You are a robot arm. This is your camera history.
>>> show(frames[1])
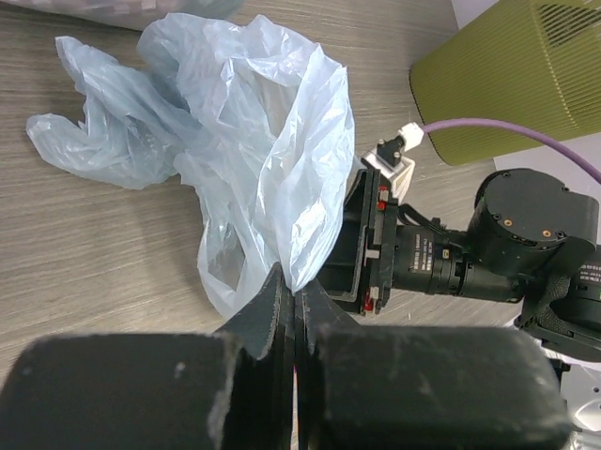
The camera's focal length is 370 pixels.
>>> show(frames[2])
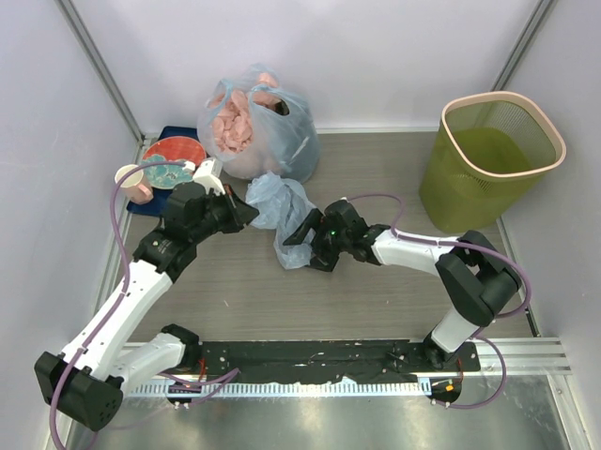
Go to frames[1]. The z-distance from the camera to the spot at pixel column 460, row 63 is 536 mm.
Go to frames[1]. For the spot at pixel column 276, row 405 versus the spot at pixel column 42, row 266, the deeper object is the spot at pixel column 42, row 266.
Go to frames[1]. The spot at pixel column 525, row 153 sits 709 mm from the camera.
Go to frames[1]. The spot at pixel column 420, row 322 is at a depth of 537 mm.
